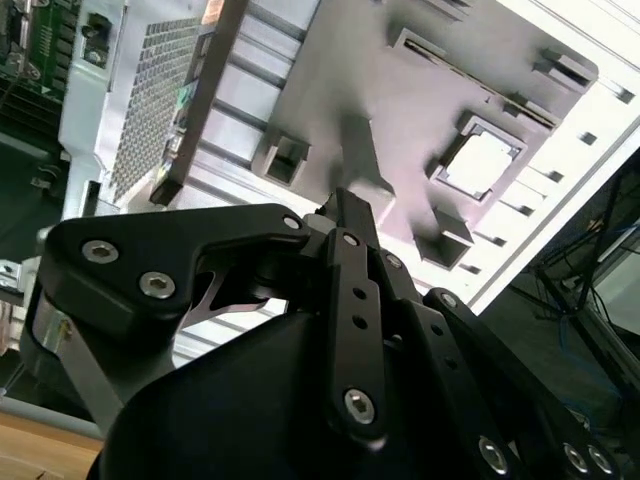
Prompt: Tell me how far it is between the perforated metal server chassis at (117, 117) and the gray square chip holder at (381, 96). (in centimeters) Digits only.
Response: 20.8

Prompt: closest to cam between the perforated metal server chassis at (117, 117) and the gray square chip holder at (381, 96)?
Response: perforated metal server chassis

